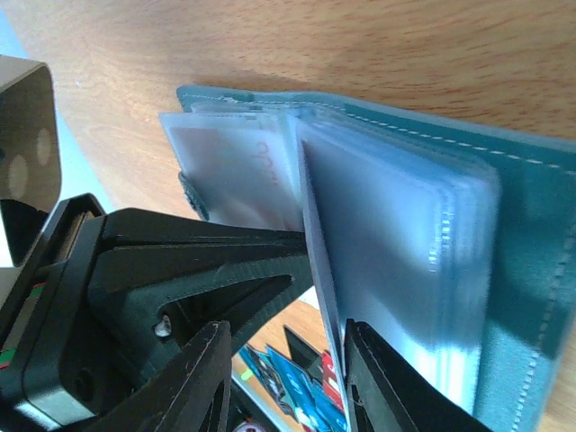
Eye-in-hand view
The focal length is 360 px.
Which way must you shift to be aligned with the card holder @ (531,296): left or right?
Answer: Right
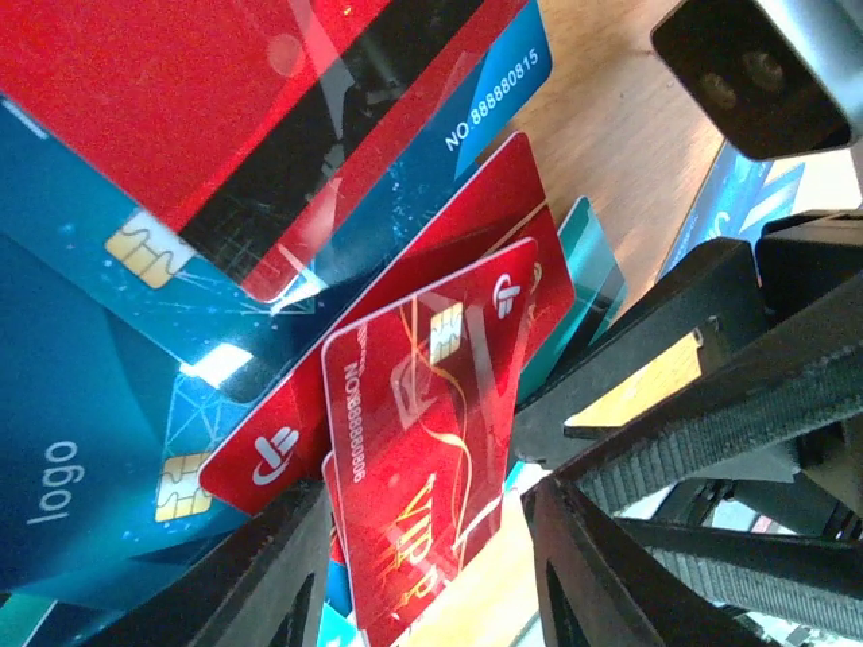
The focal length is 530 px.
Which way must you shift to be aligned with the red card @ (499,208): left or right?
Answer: Right
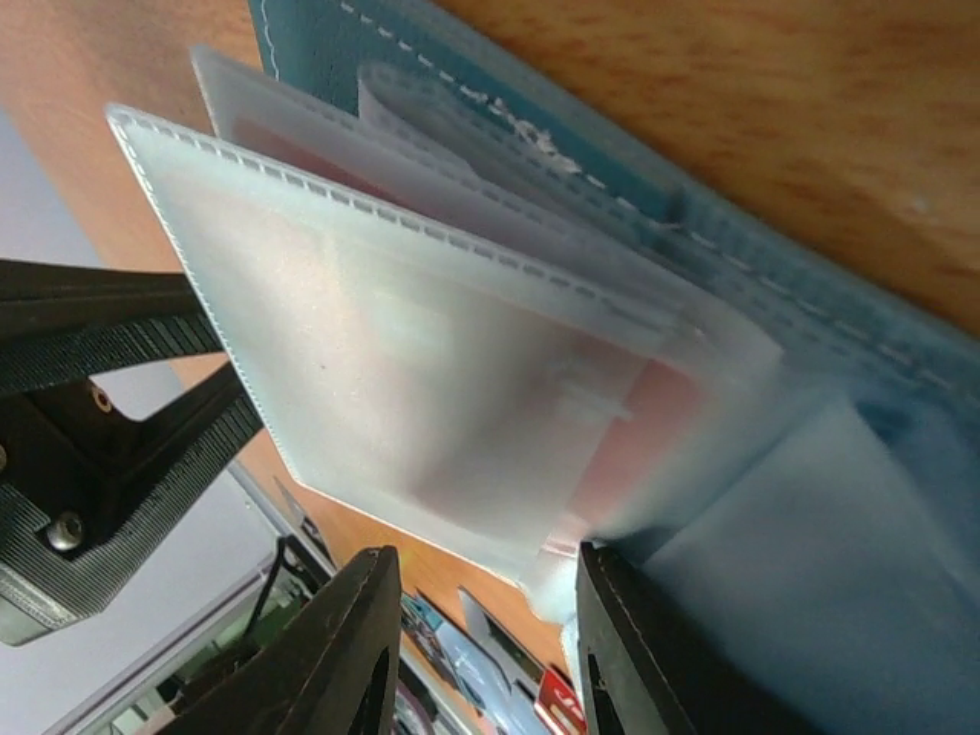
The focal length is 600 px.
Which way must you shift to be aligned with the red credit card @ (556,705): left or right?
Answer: Right
